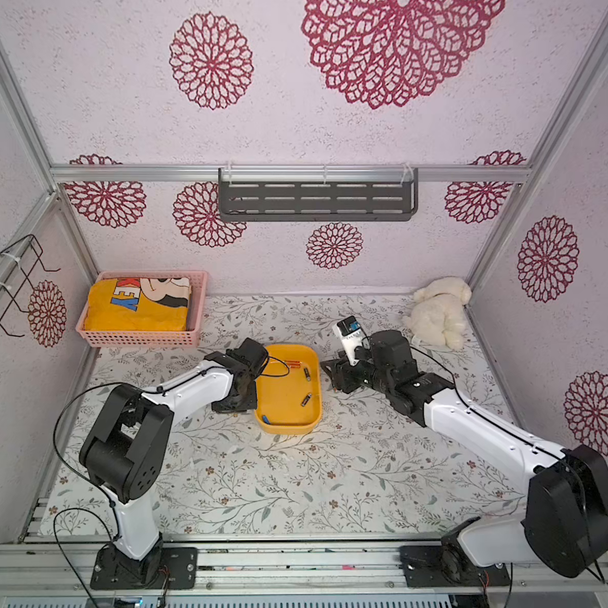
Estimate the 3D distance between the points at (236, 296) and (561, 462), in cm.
95.7
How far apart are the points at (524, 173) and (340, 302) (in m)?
0.58
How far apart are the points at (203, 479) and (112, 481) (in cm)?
40.9
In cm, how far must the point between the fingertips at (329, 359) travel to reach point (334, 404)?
18.7
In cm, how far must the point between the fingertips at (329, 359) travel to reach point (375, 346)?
19.9
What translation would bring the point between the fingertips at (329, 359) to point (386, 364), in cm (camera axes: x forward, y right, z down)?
-19.0, 6.9, -0.4
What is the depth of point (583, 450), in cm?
45.4
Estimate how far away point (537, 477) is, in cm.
43.5
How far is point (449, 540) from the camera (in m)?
0.68
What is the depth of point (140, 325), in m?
1.06
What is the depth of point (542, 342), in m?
0.96
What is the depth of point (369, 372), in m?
0.73
